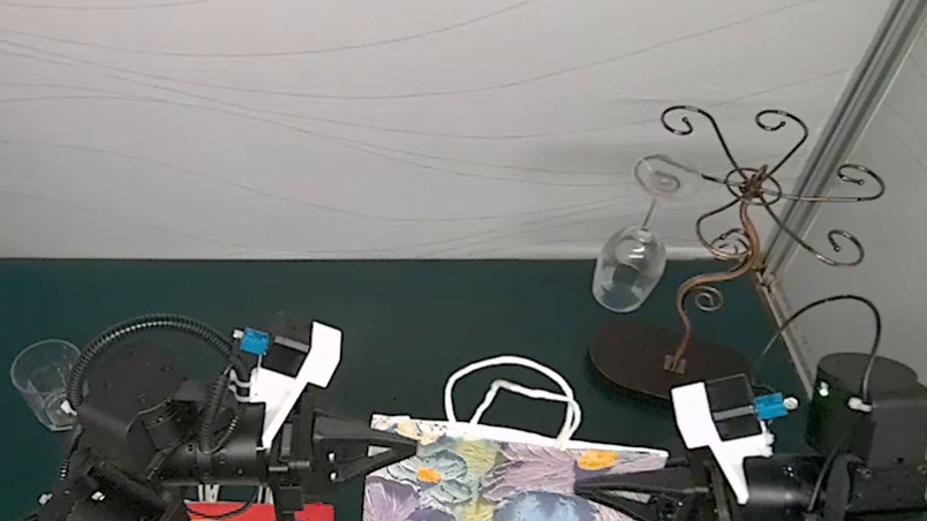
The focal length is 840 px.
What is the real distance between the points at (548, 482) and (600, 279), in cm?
40.3
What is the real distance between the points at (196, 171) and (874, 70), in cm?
85.7
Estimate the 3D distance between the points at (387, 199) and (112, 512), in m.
0.70
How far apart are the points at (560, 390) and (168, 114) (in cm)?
72.3
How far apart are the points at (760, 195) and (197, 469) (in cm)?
64.3
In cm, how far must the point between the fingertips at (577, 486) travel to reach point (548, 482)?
2.2
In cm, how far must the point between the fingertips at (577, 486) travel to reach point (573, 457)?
4.2
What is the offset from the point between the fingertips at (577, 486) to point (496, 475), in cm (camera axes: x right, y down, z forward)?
-5.9, -0.8, 0.3
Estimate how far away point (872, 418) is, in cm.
52.7
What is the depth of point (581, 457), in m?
0.59
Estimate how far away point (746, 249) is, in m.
0.93
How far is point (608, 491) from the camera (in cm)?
60.8
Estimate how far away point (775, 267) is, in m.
1.26
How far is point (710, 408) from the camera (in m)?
0.53
